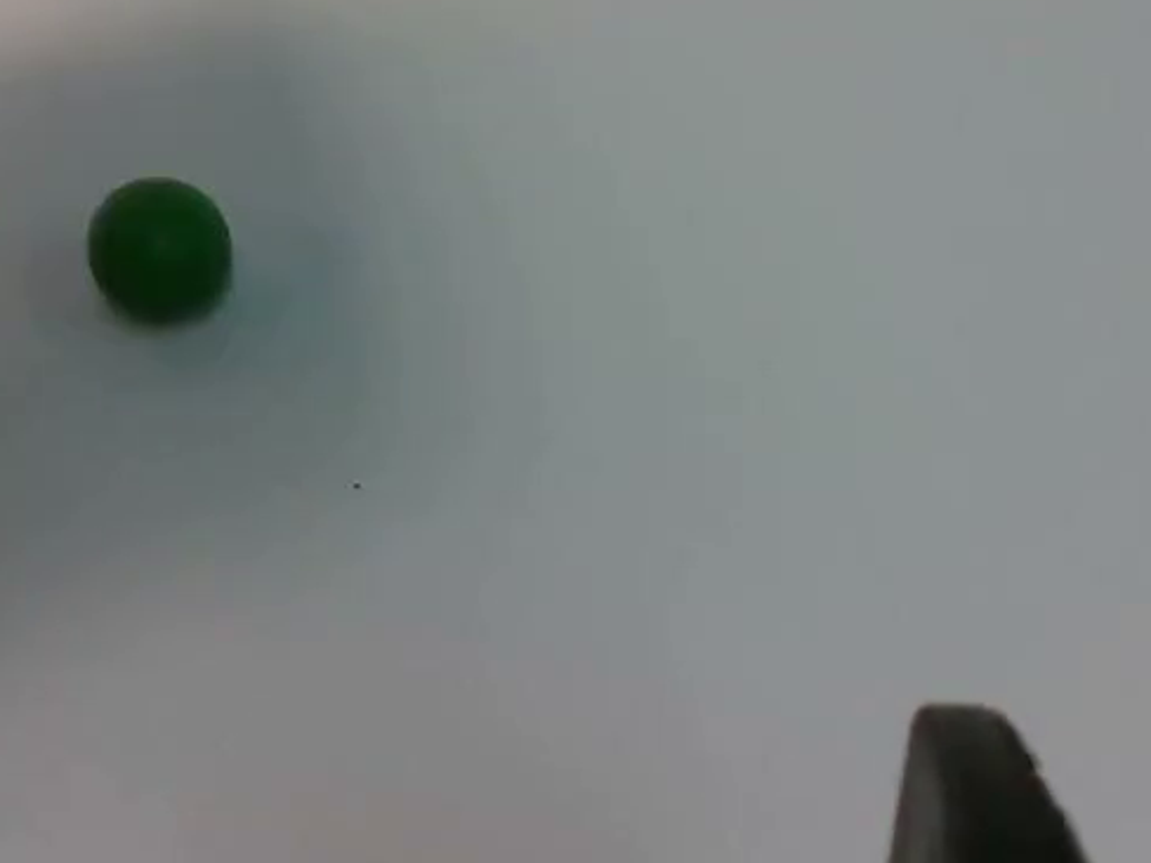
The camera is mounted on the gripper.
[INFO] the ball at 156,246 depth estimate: 0.435 m
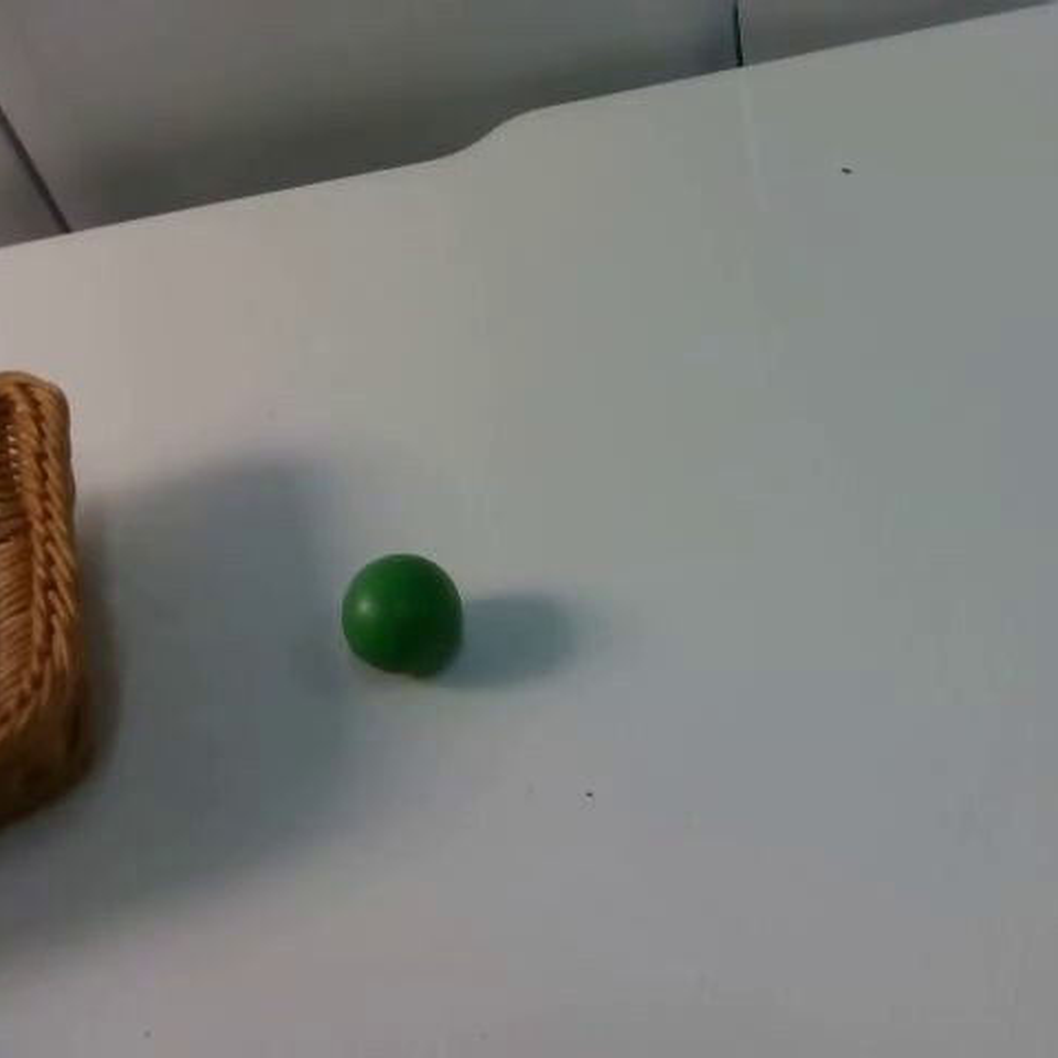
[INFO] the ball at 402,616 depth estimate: 0.474 m
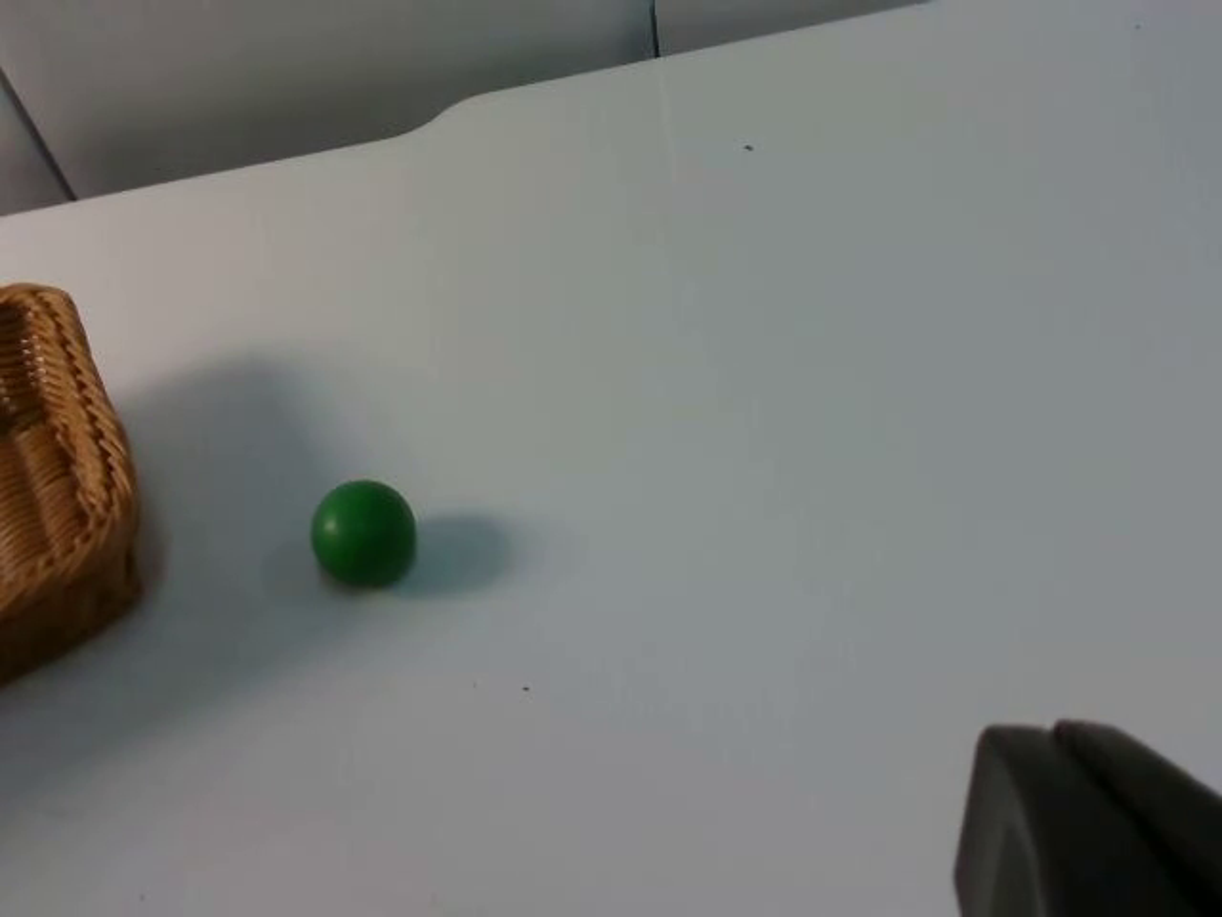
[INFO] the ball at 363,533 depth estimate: 0.474 m
